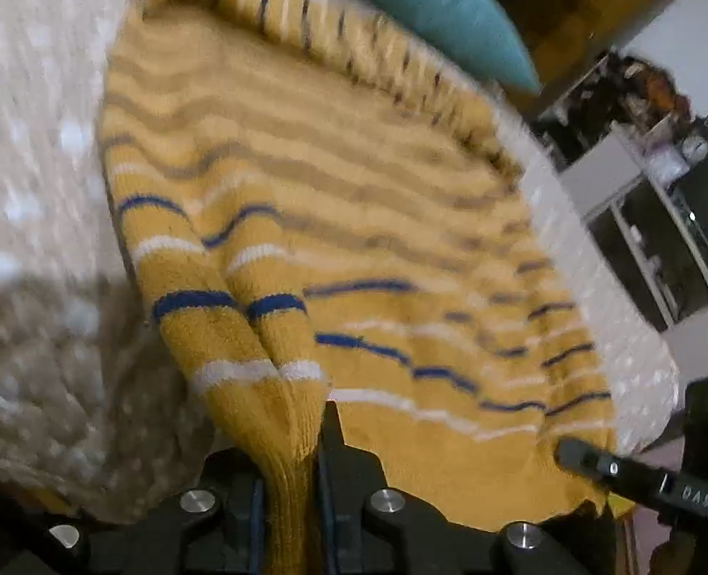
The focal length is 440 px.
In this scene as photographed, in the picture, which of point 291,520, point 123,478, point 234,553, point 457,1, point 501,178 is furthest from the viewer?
point 457,1

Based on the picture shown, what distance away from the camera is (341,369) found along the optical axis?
0.164m

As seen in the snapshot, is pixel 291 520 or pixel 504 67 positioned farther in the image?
pixel 504 67

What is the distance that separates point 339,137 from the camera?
28.5 centimetres

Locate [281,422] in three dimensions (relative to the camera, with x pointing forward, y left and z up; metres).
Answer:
(0.098, 0.016, -0.031)

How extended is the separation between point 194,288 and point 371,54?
366mm

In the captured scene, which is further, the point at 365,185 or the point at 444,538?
the point at 365,185

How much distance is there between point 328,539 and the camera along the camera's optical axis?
2.72 inches

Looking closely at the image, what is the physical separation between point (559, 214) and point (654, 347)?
0.803ft

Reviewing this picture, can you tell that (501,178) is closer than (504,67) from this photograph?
Yes

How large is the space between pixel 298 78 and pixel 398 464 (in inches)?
10.74

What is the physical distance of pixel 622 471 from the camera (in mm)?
231

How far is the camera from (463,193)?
1.156ft

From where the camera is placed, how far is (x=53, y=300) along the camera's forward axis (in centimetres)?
12.2

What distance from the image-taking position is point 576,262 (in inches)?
20.61

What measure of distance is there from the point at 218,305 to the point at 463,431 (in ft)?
0.433

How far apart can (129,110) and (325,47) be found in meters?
0.218

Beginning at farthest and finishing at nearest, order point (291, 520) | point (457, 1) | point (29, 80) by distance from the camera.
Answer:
1. point (457, 1)
2. point (29, 80)
3. point (291, 520)

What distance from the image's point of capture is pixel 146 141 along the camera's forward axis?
0.171 m

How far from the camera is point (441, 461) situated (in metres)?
0.175

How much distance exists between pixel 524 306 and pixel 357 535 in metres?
0.259

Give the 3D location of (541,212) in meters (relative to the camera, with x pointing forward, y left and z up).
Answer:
(0.515, -0.238, 0.093)

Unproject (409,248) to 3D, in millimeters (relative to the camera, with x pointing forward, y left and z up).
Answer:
(248, -32, 22)
